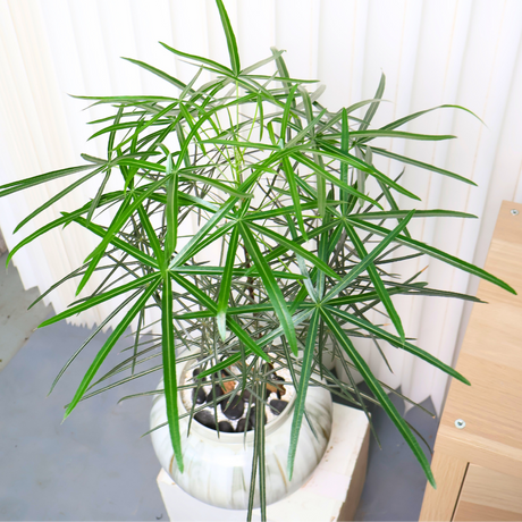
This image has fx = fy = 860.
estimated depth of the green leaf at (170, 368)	83 centimetres
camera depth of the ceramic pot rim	115 centimetres
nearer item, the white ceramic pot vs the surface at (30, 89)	the white ceramic pot
